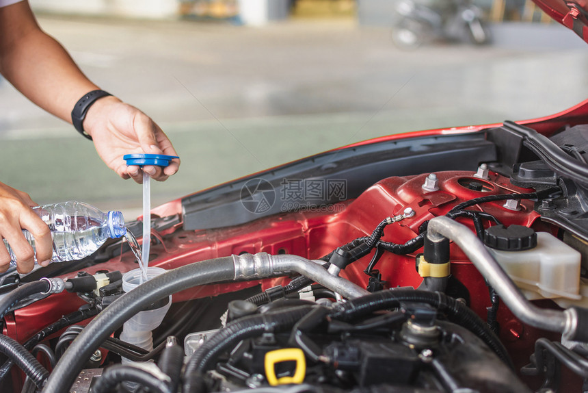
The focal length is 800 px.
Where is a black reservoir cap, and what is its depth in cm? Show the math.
Position in the image: (510, 237)
Endpoints: (484, 237), (536, 239)
Size in pixels = sqrt((536 - 484)**2 + (239 - 237)**2) = 52 px
Actual size ~ 5.7 cm
Depth = focal length * actual size / size in pixels = 800 * 5.7 / 52 = 87.7 cm
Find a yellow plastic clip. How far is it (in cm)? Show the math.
Position in the image: (285, 357)
Endpoints: (265, 370), (305, 361)
Size in pixels = sqrt((305 - 265)**2 + (370 - 361)**2) = 41 px
Actual size ~ 3.8 cm
Depth = focal length * actual size / size in pixels = 800 * 3.8 / 41 = 74.1 cm
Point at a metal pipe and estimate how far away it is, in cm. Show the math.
Position in the image: (502, 278)
Endpoints: (432, 219), (567, 334)
Size in pixels = sqrt((567 - 432)**2 + (334 - 219)**2) = 177 px
Actual size ~ 17.7 cm
Depth = focal length * actual size / size in pixels = 800 * 17.7 / 177 = 80.0 cm
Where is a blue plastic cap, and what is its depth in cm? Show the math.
Position in the image: (148, 159)
Endpoints: (122, 158), (179, 157)
Size in pixels = sqrt((179 - 122)**2 + (158 - 157)**2) = 57 px
Actual size ~ 7.1 cm
Depth = focal length * actual size / size in pixels = 800 * 7.1 / 57 = 99.6 cm
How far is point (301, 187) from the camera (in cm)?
116.3
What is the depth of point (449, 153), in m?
1.19
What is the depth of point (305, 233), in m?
1.12
